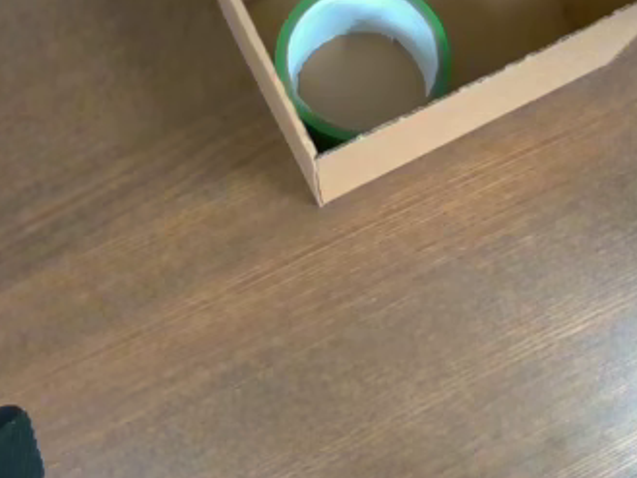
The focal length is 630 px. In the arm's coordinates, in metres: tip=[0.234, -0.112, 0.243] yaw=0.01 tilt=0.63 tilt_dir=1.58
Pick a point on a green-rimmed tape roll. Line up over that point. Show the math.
Green-rimmed tape roll: pixel (370, 6)
Spot straight below the gripper: (346, 358)
Gap right in the image: about 0.012 m
Gap up in the image: about 0.195 m
Image right, in the arm's axes = (cos(yaw), sin(yaw)) = (cos(0.01), sin(0.01)) = (1.000, 0.010)
Image up, in the arm's axes = (-sin(yaw), cos(yaw)) = (-0.010, 1.000)
Move = gap right * image right + gap up * image up = 0.012 * (1.000, 0.010) + 0.195 * (-0.010, 1.000) = (0.010, 0.195) m
Target = tip + move = (0.234, -0.112) + (0.010, 0.195) = (0.244, 0.083) m
Length of the move = sqrt(0.010^2 + 0.195^2) = 0.195 m
Lined up already (within 0.02 m)? 0.195 >= 0.02, so no
